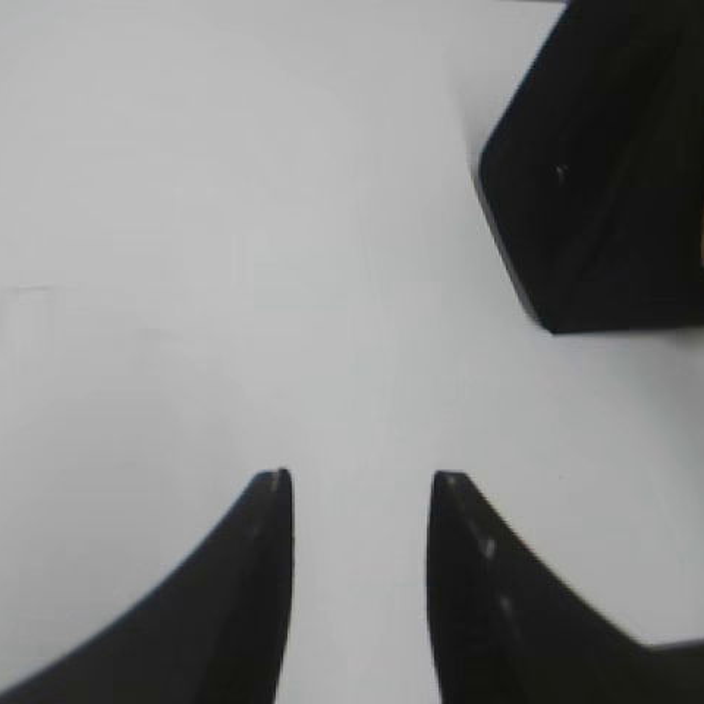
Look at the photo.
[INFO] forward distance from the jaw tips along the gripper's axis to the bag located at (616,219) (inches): 9
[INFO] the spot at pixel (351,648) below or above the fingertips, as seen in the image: below
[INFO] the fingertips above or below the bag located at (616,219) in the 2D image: below
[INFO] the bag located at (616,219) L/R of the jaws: right
